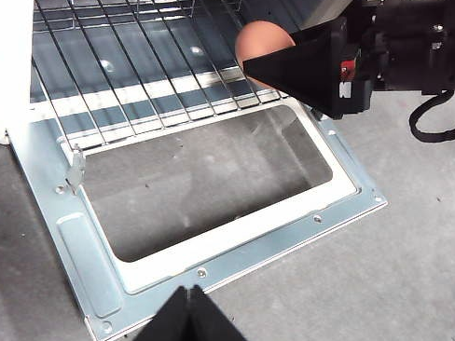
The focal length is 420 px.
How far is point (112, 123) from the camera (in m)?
0.347
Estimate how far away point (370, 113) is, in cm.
52.6
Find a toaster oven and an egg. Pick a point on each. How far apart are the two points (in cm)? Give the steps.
Toaster oven: at (175, 171), depth ≈ 38.7 cm
Egg: at (260, 38), depth ≈ 35.0 cm
Gap in the image plane ≈ 12.9 cm
Depth gap = 38.7 − 35.0 = 3.7 cm
Distance = √(gap in the image plane² + depth gap²) = √(12.9² + 3.7²) = 13.4 cm
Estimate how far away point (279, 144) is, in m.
0.447
